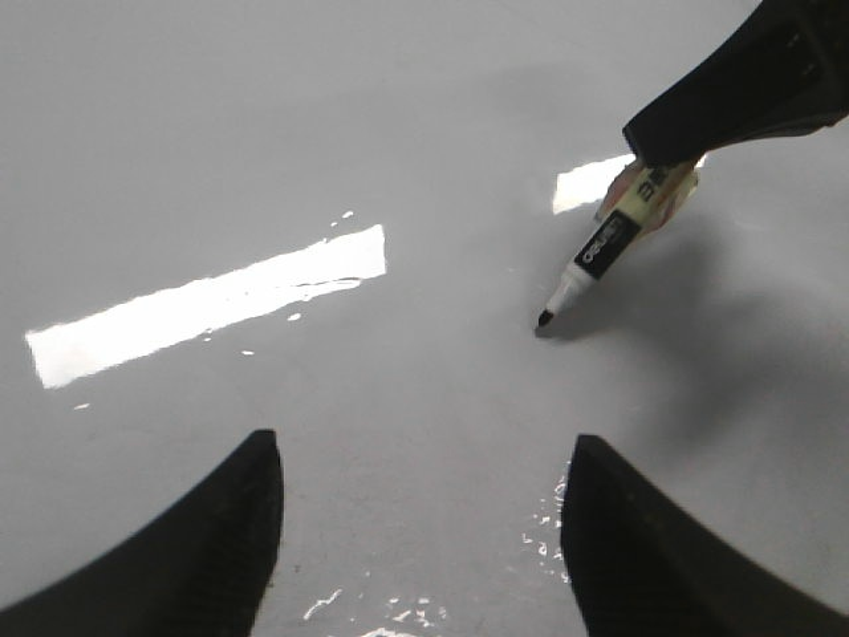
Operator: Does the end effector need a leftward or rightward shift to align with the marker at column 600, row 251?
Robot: right
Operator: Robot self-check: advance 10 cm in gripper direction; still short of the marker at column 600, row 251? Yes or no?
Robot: yes
